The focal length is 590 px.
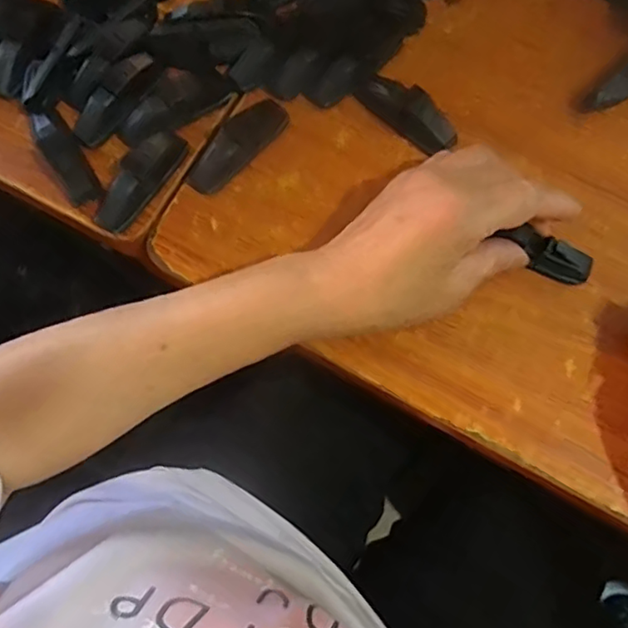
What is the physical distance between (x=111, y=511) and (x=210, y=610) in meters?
0.149

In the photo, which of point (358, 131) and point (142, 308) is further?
point (358, 131)

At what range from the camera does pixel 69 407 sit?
0.298 metres

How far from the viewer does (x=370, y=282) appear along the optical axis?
0.297m

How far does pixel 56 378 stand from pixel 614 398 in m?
0.303

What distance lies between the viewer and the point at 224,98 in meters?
0.382

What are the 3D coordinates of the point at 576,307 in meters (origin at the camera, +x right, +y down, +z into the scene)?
(0.158, -0.004, 0.351)

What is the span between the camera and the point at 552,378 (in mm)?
338

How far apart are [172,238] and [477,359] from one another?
19.5cm

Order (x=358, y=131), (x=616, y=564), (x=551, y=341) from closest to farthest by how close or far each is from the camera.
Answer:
(x=551, y=341)
(x=358, y=131)
(x=616, y=564)

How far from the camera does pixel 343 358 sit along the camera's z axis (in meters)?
0.339

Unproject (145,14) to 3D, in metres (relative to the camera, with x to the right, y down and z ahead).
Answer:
(-0.113, -0.200, 0.393)

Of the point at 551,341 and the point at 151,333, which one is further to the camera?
the point at 551,341

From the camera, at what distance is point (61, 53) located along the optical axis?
0.376m

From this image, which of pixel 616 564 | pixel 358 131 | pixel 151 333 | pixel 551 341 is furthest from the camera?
pixel 616 564

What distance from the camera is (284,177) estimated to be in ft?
1.212

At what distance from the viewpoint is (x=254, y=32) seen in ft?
1.237

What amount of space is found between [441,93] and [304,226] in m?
0.133

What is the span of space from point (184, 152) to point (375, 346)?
0.558ft

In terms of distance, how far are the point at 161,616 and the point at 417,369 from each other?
17.9cm

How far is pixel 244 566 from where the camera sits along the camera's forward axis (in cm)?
32.4

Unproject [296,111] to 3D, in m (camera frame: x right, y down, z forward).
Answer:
(-0.011, -0.131, 0.378)

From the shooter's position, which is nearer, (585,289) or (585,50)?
(585,289)
